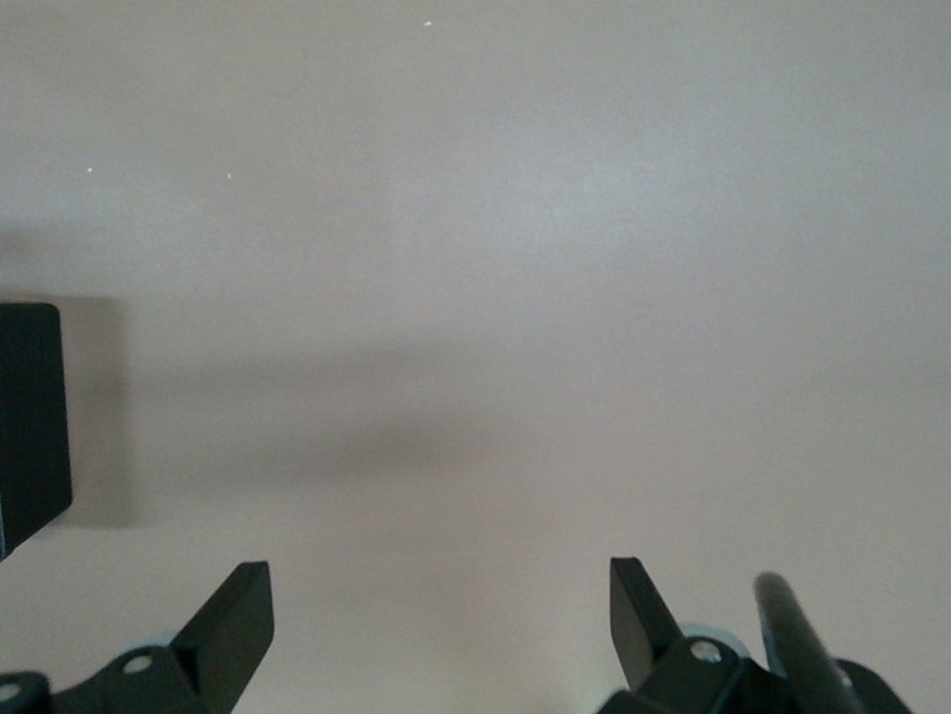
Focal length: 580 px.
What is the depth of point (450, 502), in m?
0.61
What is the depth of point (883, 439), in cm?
60.1
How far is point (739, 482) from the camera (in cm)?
60.9
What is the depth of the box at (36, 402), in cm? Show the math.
Real span ≈ 22.0 cm
Opposite edges: (36, 304), (36, 531)
Span in the image = 531 - 304 = 227 px
Depth = focal length * real span / span in the image = 580 * 22.0 / 227 = 56.2 cm
